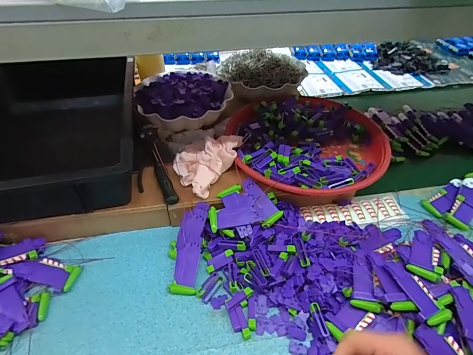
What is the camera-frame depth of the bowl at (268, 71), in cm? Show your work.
Edge pixels: (222, 76), (305, 65)
Physical size parallel to the image plane ≈ 21.4 cm
Size in the image = √((305 - 222)² + (76 - 65)²) = 84 px
Focal length ≈ 300 px
Depth = focal length · physical size / size in the image = 300 · 21.4 / 84 = 76.4 cm
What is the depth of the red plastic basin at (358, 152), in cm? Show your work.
Edge pixels: (235, 158), (391, 158)
Physical size parallel to the image plane ≈ 32.3 cm
Size in the image = 391 - 235 = 156 px
Depth = focal length · physical size / size in the image = 300 · 32.3 / 156 = 62.1 cm
